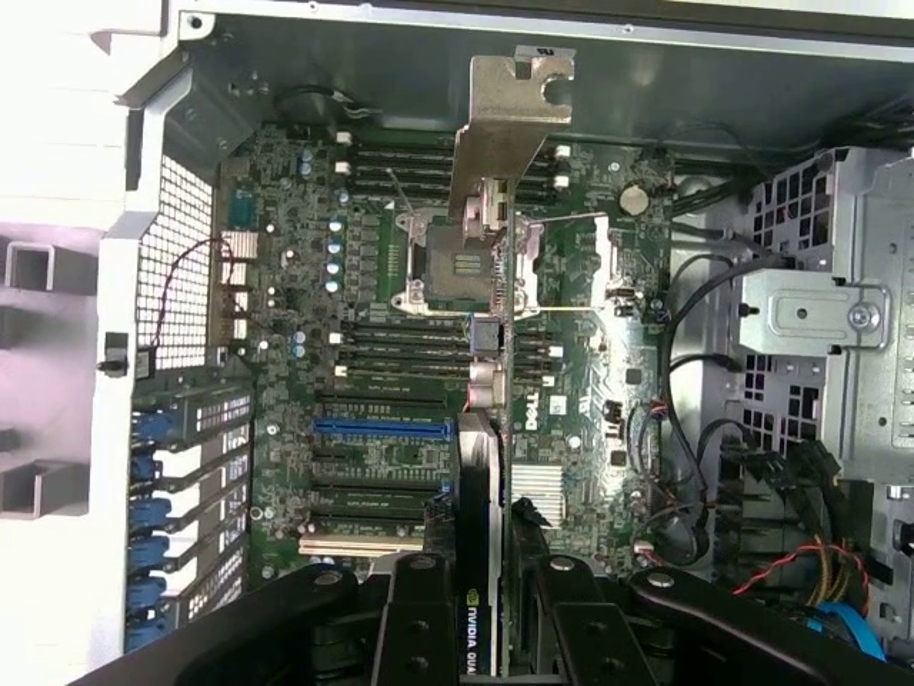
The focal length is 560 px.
Grasp planning: width of the silver bracket located at [794, 313]? Roughly is fine. Tell me briefly.
Somewhere near 5 centimeters.

Along its longest axis, how long is the silver bracket located at [794, 313]? Roughly is fine. Answer in a sentence.
It's 9 centimeters long.

Where along the depth axis is the silver bracket located at [794, 313], counting from the camera? Roughly is fine. Answer in a sentence.
It's 32 centimeters away.

Tell me how far into the scene the motherboard sits, measured from the camera. Roughly is fine. Tell me briefly.
39 centimeters or so.

